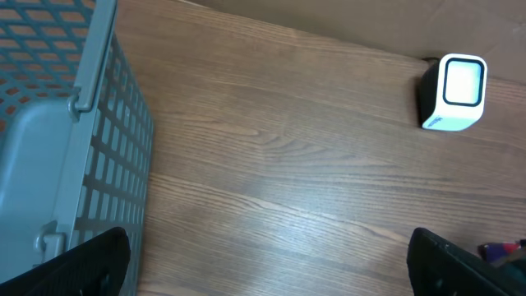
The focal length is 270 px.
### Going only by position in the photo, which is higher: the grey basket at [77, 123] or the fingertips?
the grey basket at [77, 123]

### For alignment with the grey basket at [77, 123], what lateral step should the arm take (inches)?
left: 5.8in

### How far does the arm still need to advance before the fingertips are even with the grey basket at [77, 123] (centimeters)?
12.5cm

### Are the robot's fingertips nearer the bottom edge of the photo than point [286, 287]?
no

